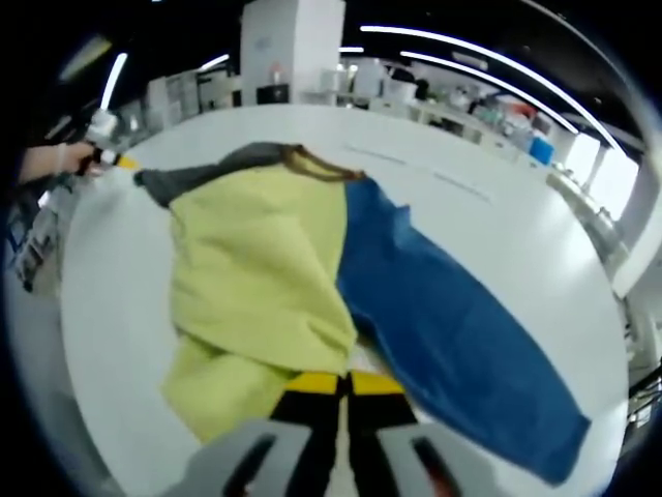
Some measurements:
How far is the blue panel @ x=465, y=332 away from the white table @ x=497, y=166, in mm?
Roughly 626 mm.

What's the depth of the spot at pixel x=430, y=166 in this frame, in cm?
Close to 36.5 cm.

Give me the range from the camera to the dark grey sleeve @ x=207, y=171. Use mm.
298 mm.

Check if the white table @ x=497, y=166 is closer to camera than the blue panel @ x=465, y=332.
nope

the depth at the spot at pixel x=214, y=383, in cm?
That's 9.4 cm.

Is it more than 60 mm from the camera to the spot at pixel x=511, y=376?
yep

